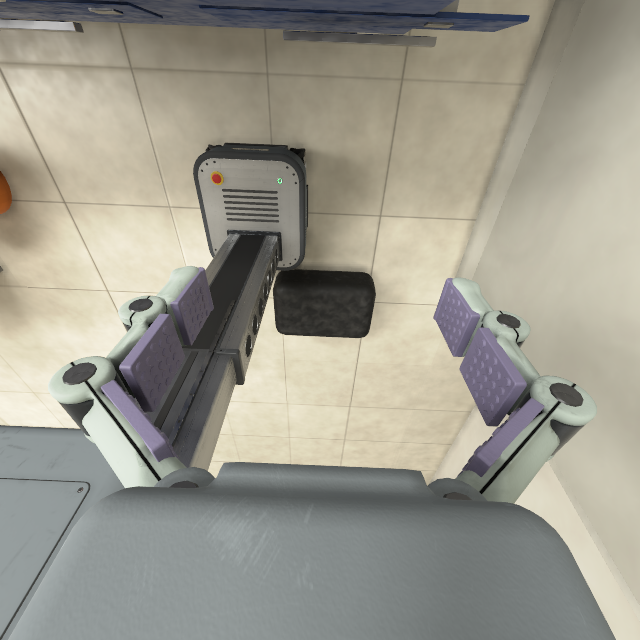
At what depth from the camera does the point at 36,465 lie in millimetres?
294

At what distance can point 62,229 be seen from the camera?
150.4cm

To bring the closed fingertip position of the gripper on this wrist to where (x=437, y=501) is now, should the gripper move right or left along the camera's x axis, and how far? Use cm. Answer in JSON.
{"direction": "right", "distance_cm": 1.7}

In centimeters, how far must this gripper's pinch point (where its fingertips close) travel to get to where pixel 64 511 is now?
31.5

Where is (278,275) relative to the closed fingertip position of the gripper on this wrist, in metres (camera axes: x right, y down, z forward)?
(-0.215, -0.215, 1.391)

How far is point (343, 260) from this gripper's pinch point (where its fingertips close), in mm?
1462

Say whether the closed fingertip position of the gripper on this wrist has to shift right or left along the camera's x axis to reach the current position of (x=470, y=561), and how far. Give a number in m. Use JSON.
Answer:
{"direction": "right", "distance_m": 0.018}

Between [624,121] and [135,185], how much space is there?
5.563ft

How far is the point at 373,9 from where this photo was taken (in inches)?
24.03

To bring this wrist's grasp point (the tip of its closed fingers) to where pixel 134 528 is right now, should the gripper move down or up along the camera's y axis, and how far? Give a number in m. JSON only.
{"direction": "down", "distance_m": 0.043}

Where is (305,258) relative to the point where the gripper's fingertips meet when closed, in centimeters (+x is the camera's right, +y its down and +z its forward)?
(-7.8, -30.9, 142.6)

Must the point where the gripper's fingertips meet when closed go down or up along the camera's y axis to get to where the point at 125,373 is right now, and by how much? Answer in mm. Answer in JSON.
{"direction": "down", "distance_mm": 28}

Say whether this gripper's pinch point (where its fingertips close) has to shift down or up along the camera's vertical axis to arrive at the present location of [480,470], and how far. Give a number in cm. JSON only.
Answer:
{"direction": "down", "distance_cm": 4.8}

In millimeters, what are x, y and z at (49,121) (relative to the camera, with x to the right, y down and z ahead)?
(-1100, -807, 1216)

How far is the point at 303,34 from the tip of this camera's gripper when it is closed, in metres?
0.863

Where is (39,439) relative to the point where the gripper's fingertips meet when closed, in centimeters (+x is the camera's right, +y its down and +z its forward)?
(-29.7, 13.9, 17.5)

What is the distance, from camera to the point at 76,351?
2051 millimetres

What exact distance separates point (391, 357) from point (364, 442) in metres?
1.085

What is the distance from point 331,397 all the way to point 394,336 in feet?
2.425

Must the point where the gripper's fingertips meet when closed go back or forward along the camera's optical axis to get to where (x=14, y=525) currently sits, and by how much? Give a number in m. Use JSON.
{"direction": "forward", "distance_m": 0.114}
